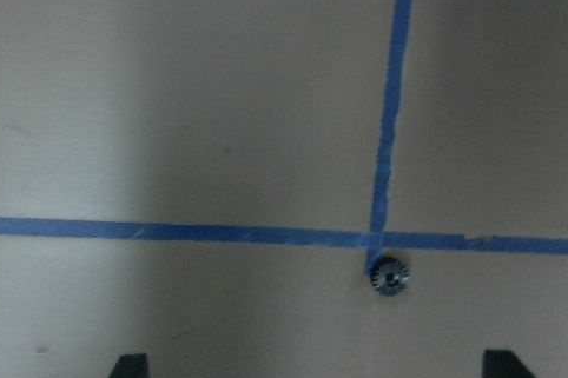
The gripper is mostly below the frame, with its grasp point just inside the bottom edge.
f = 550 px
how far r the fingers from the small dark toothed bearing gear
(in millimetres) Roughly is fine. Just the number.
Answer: 175
